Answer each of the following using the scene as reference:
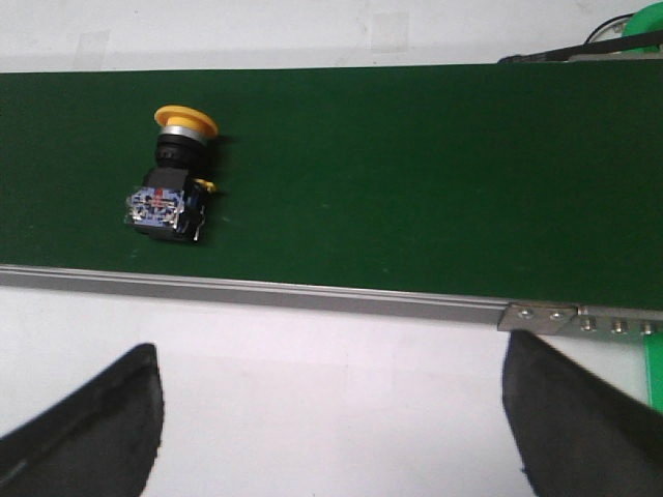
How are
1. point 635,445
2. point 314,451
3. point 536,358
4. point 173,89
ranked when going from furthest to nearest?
point 173,89, point 314,451, point 536,358, point 635,445

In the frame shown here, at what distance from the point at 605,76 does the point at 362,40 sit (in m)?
0.199

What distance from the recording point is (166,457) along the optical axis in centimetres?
34.4

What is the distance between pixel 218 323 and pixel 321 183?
134 mm

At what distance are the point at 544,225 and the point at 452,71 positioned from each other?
11.5cm

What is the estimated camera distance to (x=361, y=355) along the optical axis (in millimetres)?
345

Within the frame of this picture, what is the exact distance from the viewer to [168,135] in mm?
308

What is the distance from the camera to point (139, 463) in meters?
0.099

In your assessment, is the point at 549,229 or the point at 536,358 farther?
the point at 549,229

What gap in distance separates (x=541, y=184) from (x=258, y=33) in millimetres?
289

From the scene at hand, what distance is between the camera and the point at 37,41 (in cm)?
49.7

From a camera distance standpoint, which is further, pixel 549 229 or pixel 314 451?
pixel 314 451

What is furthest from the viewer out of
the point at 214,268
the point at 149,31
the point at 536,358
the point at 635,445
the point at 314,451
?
the point at 149,31

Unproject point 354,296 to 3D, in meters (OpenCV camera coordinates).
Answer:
(0.016, 0.035, 0.299)

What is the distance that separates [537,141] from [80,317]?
0.344 metres

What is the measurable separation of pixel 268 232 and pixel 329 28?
225 mm

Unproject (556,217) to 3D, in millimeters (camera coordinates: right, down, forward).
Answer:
(126, -10, 282)

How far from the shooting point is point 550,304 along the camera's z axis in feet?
0.886

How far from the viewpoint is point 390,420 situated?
1.076ft

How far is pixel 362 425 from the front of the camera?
330 mm

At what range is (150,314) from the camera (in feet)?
1.254

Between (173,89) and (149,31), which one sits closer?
(173,89)

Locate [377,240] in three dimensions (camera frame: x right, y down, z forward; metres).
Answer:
(0.029, 0.002, 0.296)
